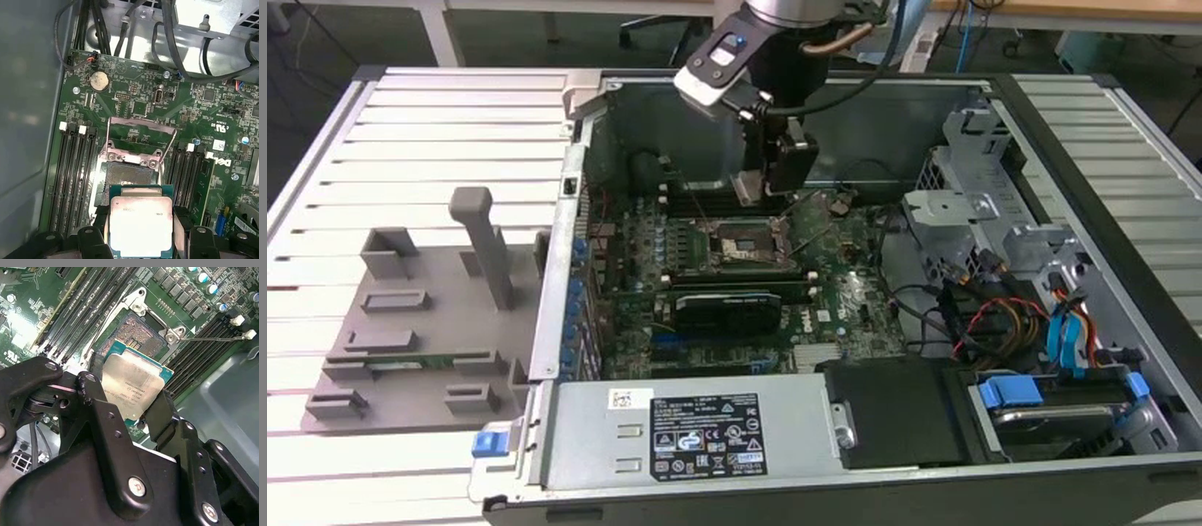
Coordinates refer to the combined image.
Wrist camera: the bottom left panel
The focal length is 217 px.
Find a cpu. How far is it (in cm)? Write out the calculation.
Pixel: (132, 385)
Edges: (102, 367), (153, 399)
Size in the image = sqrt((153 - 102)^2 + (399 - 367)^2) = 60 px
True size ≈ 4.0 cm
Depth = focal length * true size / size in the image = 217 * 4.0 / 60 = 14.5 cm
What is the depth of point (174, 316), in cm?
21.9
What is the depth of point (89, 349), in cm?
22.9
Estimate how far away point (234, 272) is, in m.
0.201
